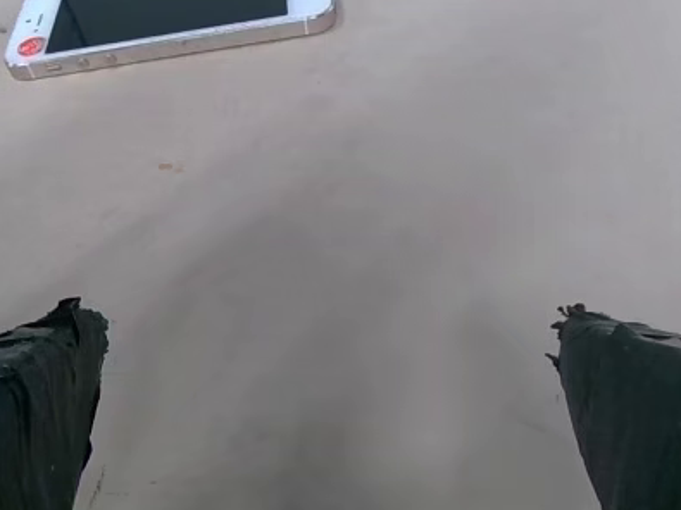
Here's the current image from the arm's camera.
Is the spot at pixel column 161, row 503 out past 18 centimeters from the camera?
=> No
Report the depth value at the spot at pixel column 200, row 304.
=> Depth: 16.3 centimeters.
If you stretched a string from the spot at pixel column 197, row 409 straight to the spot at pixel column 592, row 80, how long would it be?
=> The distance is about 14.5 centimeters.
